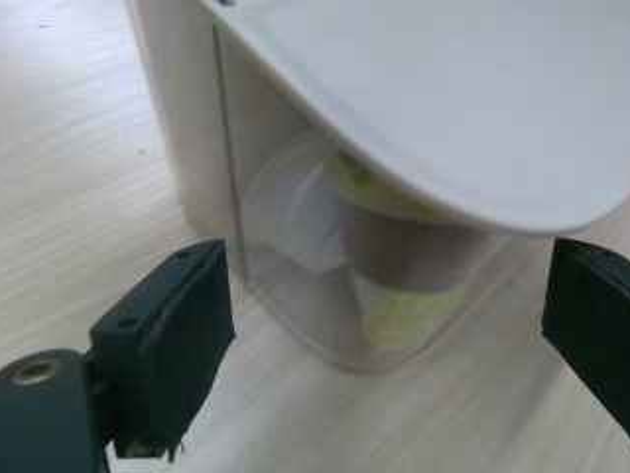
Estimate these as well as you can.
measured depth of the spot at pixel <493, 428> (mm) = 162
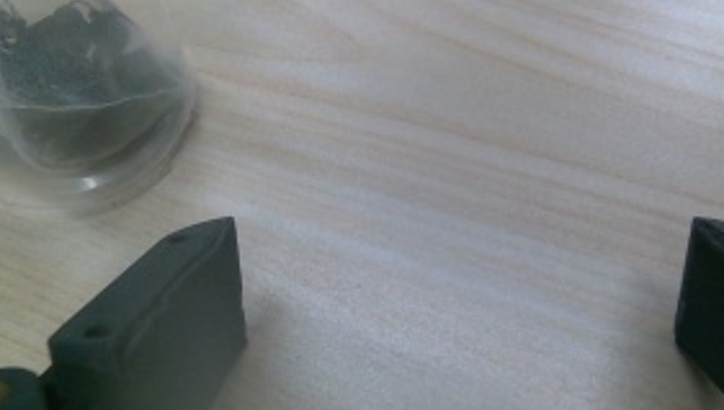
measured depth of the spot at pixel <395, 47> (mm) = 144
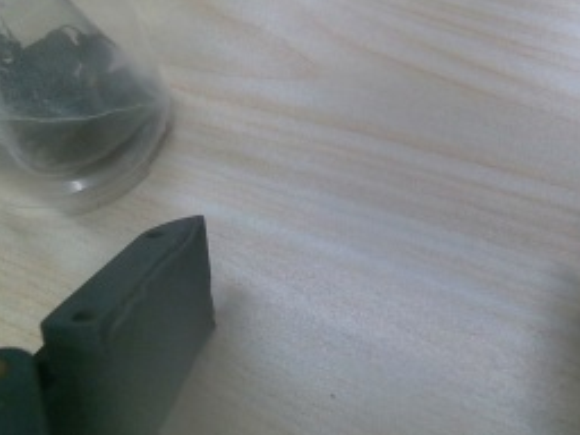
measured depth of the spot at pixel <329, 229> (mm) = 118
